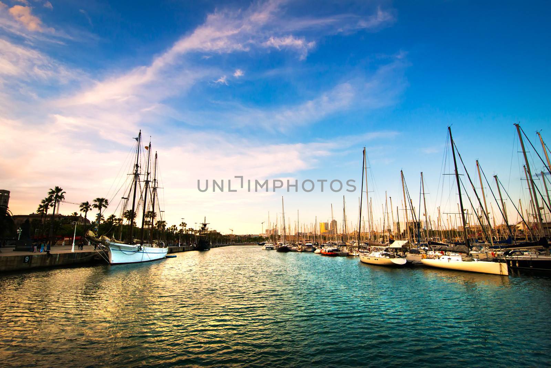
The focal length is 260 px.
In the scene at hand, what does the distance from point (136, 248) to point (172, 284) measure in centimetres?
2988

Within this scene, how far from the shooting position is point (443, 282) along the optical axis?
31156 mm

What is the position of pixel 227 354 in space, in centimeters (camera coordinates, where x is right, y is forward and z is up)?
(-228, 1235, -810)

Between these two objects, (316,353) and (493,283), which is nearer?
(316,353)

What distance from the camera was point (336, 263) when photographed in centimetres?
5669

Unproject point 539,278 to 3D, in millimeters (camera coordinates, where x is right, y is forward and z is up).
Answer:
(31697, 31250, -11351)

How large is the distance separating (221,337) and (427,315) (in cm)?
1449

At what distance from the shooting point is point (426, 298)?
23.5 meters

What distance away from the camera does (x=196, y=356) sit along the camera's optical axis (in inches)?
480

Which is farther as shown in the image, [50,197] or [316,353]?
[50,197]

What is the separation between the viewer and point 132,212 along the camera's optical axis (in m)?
56.0

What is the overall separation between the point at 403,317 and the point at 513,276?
86.3 ft

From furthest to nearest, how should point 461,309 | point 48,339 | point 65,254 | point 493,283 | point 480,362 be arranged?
point 65,254
point 493,283
point 461,309
point 48,339
point 480,362

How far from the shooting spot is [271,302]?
74.5 ft

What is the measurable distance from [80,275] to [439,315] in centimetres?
4212

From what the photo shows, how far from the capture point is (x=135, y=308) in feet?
65.9

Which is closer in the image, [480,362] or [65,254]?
[480,362]

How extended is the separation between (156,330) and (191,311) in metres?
4.29

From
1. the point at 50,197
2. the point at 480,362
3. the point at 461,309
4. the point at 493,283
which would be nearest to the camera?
the point at 480,362

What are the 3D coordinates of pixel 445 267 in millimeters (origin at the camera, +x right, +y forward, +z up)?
(25885, 39719, -12798)

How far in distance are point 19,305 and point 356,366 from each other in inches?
952

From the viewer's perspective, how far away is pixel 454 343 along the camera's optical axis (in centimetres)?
1371

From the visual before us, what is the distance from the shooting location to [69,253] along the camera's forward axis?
46.8m
